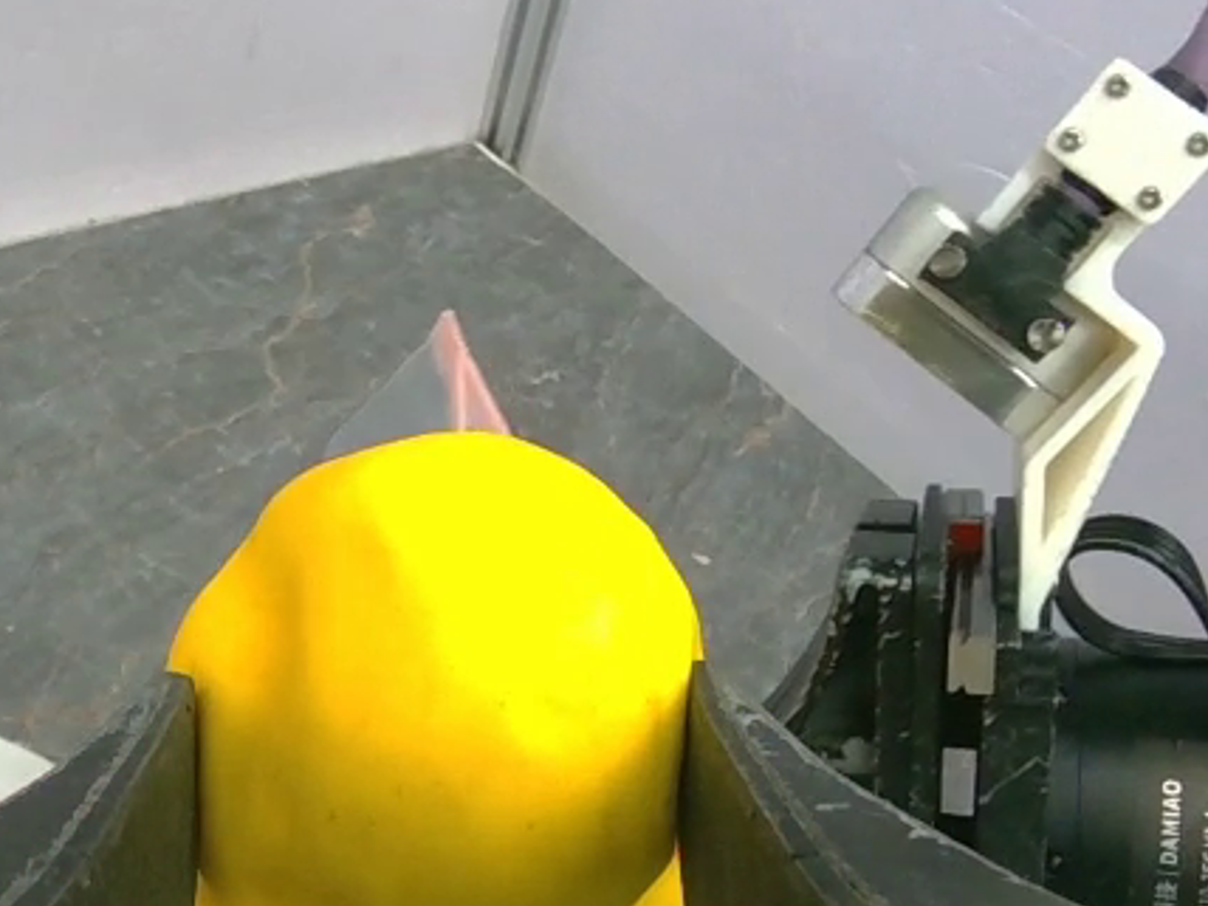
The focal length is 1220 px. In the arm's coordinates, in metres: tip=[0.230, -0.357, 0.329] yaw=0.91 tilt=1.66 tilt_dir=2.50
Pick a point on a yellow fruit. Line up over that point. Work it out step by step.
Yellow fruit: at (438, 639)
Going straight down, the gripper lands at: (446, 703)
Gap right in the image ≈ -0.005 m
Gap up in the image ≈ -0.008 m (measured in the arm's xy plane; from this camera angle, the point appears above the landing spot)
Image right, in the arm's axes = (cos(yaw), sin(yaw)) = (cos(0.91), sin(0.91)) = (0.614, 0.790)
Image up, in the arm's axes = (-sin(yaw), cos(yaw)) = (-0.790, 0.614)
Move = gap right × image right + gap up × image up = -0.005 × (0.614, 0.790) + (-0.008) × (-0.790, 0.614) = (0.003, -0.009) m
Target = tip + move = (0.230, -0.357) + (0.003, -0.009) = (0.233, -0.366) m
Length of the move = √(0.003² + (-0.009)²) = 0.009 m
Lined up before the move (within 0.02 m)? 0.009 < 0.02, so yes
